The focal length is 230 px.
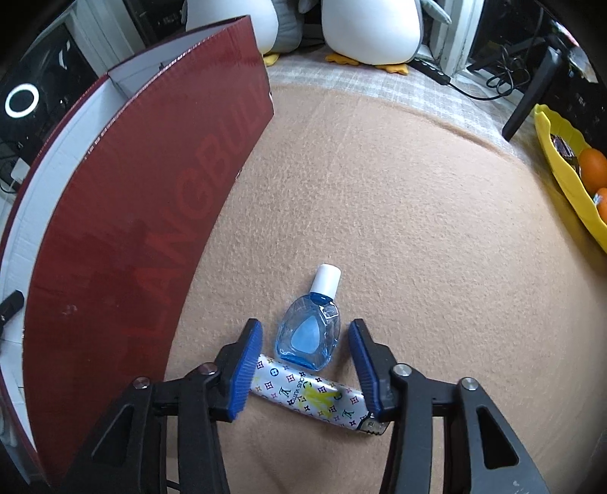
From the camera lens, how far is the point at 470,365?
11.1 centimetres

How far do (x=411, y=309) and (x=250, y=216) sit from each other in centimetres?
11.7

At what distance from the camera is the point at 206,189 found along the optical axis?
0.13 m

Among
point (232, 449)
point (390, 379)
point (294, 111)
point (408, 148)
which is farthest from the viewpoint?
point (294, 111)

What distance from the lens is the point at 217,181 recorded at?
13.8cm

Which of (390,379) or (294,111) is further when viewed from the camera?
(294,111)

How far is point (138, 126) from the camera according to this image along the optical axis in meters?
0.07

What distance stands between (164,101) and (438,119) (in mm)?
228

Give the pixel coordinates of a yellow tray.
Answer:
(561, 178)

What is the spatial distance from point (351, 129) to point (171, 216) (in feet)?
0.50

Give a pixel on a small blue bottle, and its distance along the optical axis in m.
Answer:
[308, 336], 0.117 m

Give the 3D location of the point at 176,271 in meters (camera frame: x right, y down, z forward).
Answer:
(-0.075, 0.004, 0.122)

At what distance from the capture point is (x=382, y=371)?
78 mm

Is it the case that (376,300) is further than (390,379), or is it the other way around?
(376,300)

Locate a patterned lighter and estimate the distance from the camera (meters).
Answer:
(311,395), 0.107 meters

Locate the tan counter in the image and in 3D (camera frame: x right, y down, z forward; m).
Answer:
(417,227), at (0.074, -0.024, 0.140)

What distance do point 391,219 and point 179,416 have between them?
0.15 meters

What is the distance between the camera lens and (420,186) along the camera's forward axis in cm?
14.9

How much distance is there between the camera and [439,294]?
0.13m

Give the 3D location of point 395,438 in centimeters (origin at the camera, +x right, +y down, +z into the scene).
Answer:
(2.6, 5.0, 5.0)

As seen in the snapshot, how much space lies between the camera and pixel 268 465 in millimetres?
104
